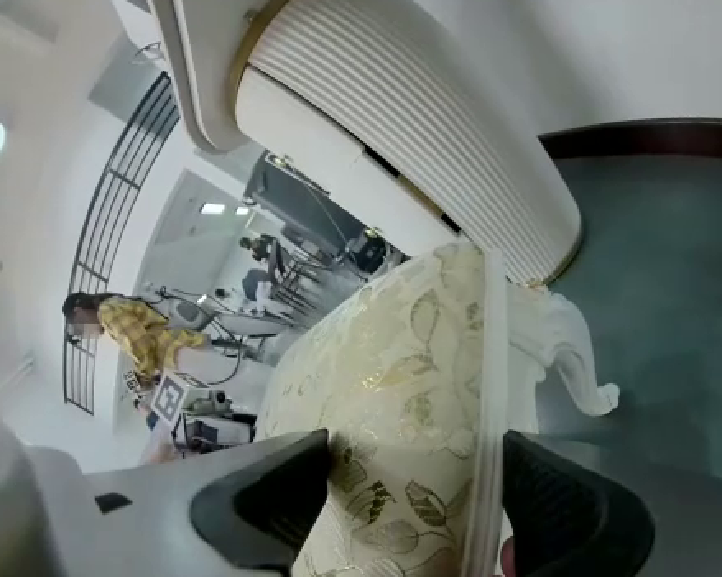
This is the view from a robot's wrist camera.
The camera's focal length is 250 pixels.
In this picture, how far from the camera is the surface at (265, 255)?
A: 3345 mm B: 1927 mm
Answer: A
How far apart, point to point, are the surface at (265, 255) and the surface at (601, 170)?
A: 7096 mm B: 3457 mm
Answer: B
For my depth test, please say which of the surface at (601, 170) and the surface at (283, 224) is the farther object.
A: the surface at (601, 170) B: the surface at (283, 224)
Answer: B
Tell me the distance between the camera and the surface at (273, 191).
A: 1888 mm B: 1124 mm
Answer: A
depth of the surface at (606, 244)
A: 734 mm B: 381 mm
Answer: B
